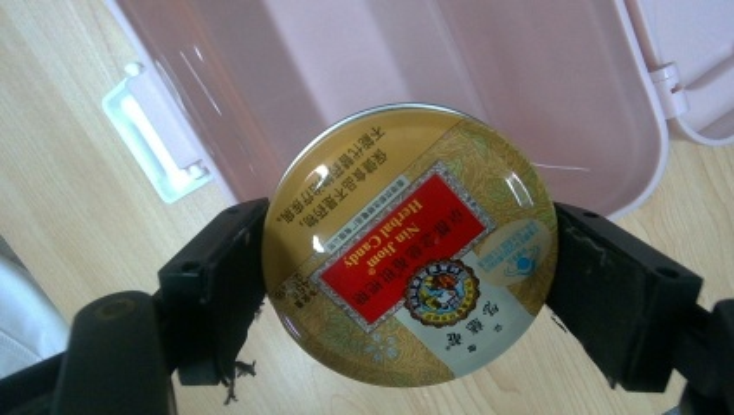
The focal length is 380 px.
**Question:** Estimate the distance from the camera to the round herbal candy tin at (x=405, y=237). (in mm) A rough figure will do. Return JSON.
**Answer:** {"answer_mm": 81}

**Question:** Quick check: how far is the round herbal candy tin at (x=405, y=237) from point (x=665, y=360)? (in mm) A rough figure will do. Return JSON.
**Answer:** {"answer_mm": 52}

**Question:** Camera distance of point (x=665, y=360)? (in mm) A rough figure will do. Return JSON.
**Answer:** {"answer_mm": 67}

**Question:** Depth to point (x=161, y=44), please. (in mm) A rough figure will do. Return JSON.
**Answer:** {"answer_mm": 124}

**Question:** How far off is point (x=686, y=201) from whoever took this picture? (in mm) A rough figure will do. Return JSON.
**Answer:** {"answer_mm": 297}

